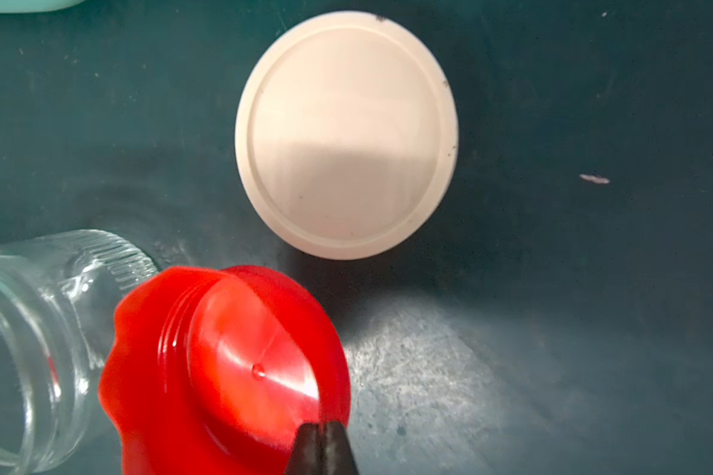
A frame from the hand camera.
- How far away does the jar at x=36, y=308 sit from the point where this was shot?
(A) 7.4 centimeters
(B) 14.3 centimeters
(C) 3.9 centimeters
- (B)
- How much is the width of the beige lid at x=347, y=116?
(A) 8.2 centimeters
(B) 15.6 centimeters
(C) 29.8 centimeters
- (A)
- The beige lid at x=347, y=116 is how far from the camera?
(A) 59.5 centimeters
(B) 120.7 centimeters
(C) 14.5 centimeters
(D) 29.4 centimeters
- (C)
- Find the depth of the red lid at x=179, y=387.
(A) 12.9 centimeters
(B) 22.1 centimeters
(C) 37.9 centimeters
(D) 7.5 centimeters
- (A)
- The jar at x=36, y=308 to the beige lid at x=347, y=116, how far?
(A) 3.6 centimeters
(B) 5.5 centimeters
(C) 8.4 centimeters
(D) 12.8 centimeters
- (D)
